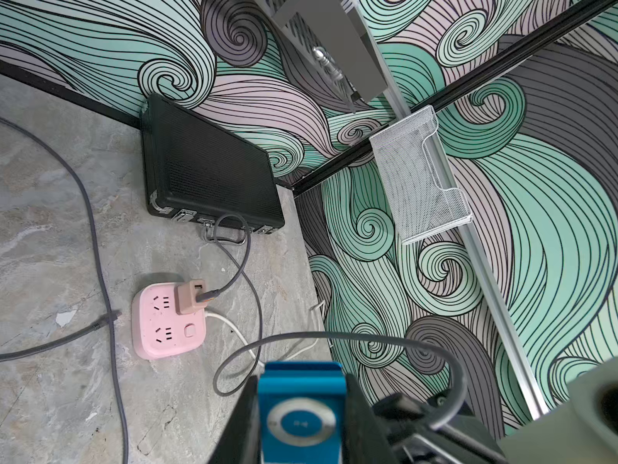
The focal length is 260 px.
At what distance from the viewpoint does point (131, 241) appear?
39.4cm

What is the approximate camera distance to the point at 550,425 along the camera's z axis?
12.8 centimetres

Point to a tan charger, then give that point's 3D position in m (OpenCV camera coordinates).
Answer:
[190, 297], at (-0.169, 0.088, 0.364)

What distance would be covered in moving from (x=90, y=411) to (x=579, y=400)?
435 mm

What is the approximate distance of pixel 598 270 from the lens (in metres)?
0.500

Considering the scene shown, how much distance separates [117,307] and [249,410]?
14.79 inches

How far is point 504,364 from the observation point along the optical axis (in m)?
0.561

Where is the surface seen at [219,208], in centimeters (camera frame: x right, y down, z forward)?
(-16.8, -4.1, 47.8)

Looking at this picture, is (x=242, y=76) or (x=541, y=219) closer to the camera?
(x=242, y=76)

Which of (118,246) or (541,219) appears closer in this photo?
(118,246)

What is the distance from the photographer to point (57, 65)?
387 millimetres

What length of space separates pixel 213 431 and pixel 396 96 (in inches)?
27.58

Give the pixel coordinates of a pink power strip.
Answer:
[167, 319]

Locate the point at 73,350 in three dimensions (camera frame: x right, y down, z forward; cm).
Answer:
(-28.2, 13.2, 29.9)

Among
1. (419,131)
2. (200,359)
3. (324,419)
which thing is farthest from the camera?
(419,131)

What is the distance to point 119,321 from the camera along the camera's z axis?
1.133 ft

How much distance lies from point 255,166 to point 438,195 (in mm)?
423

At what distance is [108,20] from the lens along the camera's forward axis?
0.363 m

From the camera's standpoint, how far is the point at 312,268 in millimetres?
842
